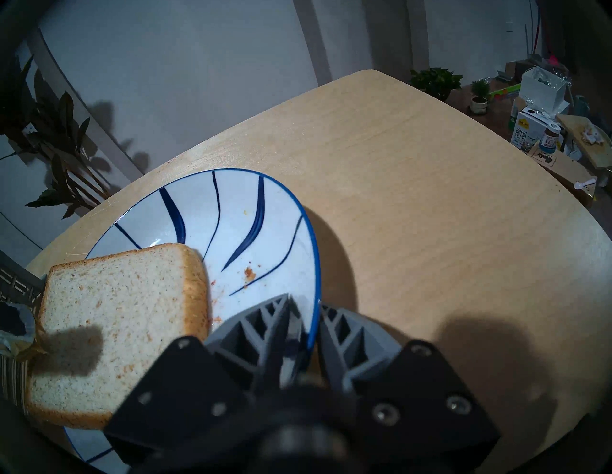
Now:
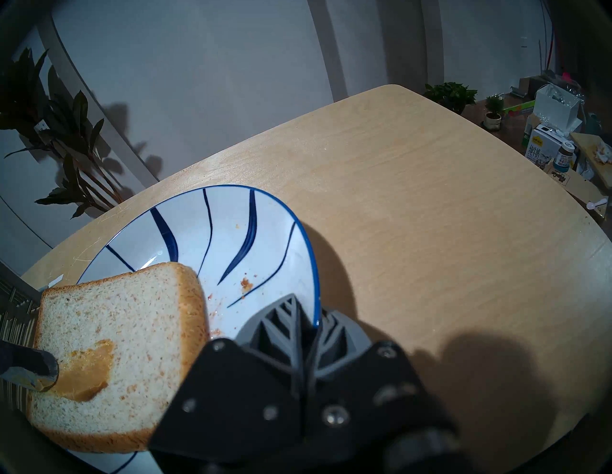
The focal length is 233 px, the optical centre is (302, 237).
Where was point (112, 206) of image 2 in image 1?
[101, 202]
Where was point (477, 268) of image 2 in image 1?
[442, 236]
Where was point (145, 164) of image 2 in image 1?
[132, 161]
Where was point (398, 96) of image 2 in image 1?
[374, 81]
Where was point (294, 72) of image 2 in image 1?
[279, 62]
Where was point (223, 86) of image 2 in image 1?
[207, 78]
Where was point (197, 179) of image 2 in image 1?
[182, 168]
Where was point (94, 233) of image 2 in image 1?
[85, 228]
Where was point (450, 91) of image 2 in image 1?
[436, 77]
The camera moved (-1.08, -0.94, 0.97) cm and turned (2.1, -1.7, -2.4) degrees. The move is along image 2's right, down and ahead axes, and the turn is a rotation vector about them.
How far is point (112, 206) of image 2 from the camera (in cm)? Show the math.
In image 1: (101, 202)
Lens distortion: too large to triangulate
Depth by eye ~ 129.2 cm
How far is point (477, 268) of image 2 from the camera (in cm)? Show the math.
In image 1: (442, 236)
Lens distortion: too large to triangulate
Depth by eye ~ 11.8 cm
